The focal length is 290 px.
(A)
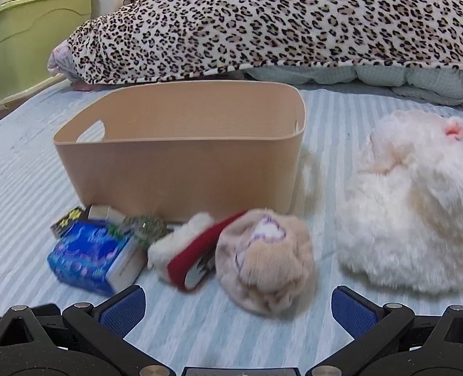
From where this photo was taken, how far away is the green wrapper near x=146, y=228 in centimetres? 28.5 cm
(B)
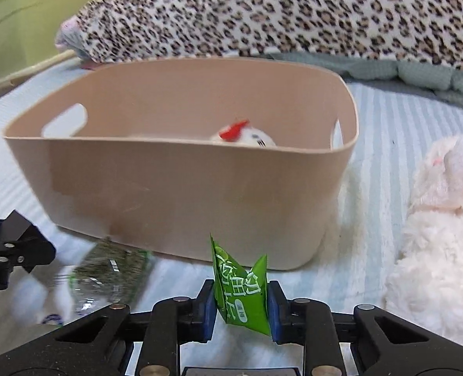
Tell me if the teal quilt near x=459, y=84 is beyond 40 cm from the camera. yes
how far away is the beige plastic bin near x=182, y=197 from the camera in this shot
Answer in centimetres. 17.6 cm
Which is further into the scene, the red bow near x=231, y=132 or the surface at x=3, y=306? the red bow near x=231, y=132
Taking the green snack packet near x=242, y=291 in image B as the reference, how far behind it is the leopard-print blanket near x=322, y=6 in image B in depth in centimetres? 38.9 cm
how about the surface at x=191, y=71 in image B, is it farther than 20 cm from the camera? yes
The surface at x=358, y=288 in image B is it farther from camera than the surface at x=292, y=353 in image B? yes
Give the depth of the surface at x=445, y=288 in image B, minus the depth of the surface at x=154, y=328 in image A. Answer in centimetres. -10.7 cm
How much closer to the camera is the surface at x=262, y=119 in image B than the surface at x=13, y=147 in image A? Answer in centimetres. 27.7 cm
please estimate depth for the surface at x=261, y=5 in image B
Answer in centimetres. 55.8 cm
